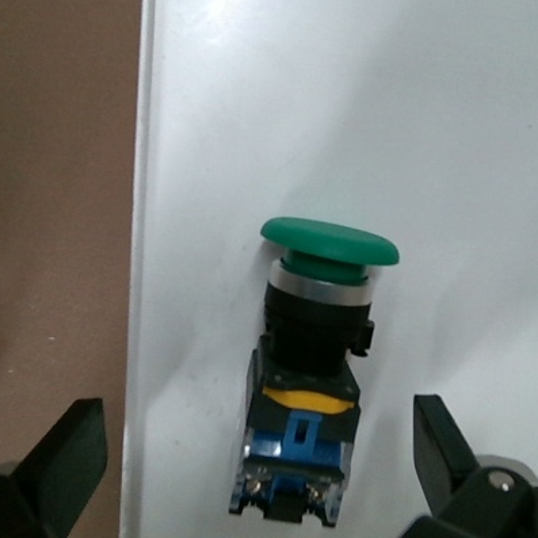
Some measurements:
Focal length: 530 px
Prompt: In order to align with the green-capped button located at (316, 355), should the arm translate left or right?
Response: right

